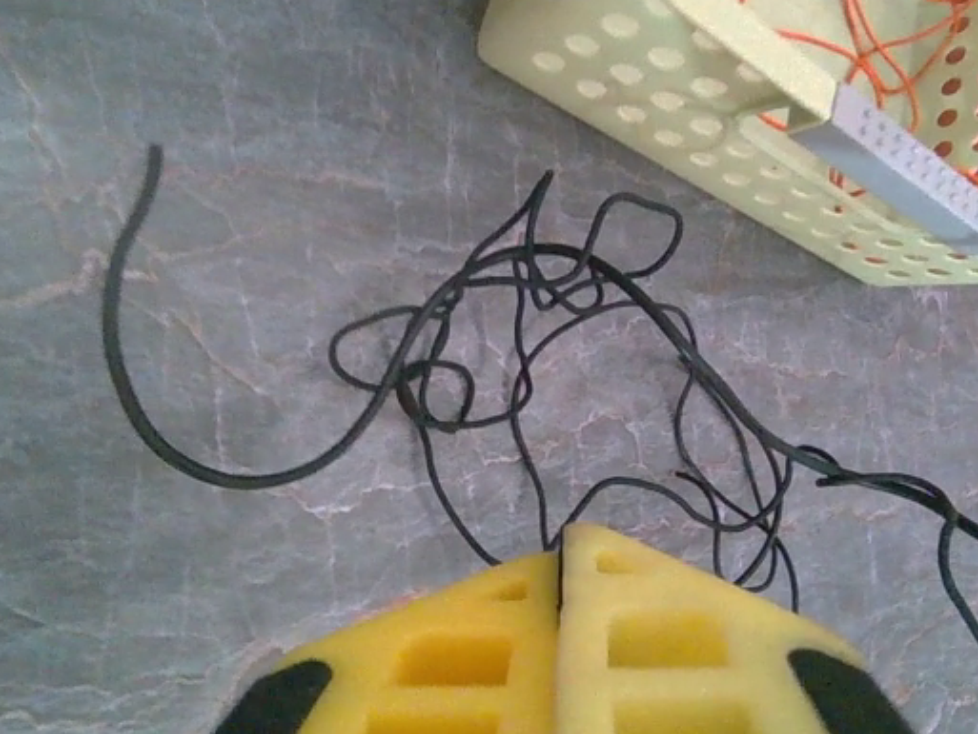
Q: Looking at the image, is the yellow basket at (612, 20) to the left or to the right of the gripper's fingertips? Return JSON.
A: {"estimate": "right"}
Q: Is 0.07 m of forward travel enough to carry the fingertips beyond the point where they line up with the yellow basket at (612, 20)? Return JSON.
A: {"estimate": false}
